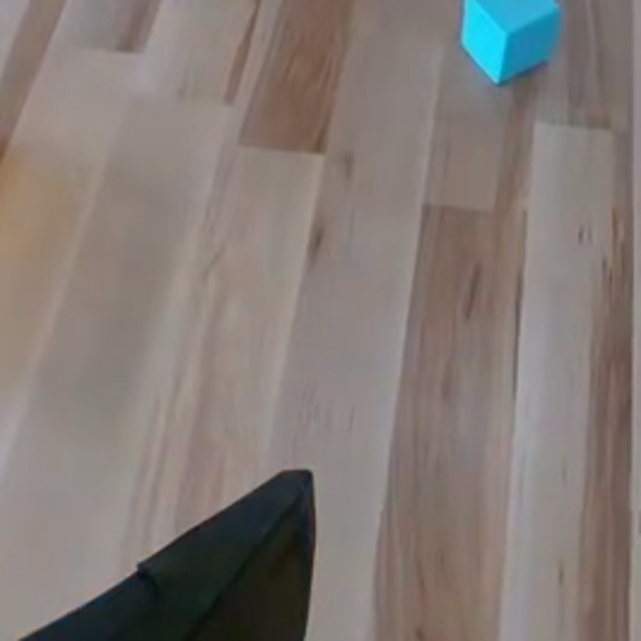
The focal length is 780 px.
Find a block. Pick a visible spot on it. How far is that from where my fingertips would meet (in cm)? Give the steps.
Where the fingertips would meet: pixel (491, 510), depth ≈ 11.0 cm
Block: pixel (507, 8), depth ≈ 33.7 cm
Forward = object depth - fingertip depth = 33.7 - 11.0 = 22.7 cm
Right of the fingertips ≈ 2.8 cm
Down from the fingertips ≈ -17.8 cm
Straight-line distance = sqrt(forward^2 + right^2 + down^2) = sqrt(22.7^2 + 2.8^2 + (-17.8)^2) = 29.0 cm
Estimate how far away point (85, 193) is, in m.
0.326
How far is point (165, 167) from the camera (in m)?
0.333
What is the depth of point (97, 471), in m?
0.280
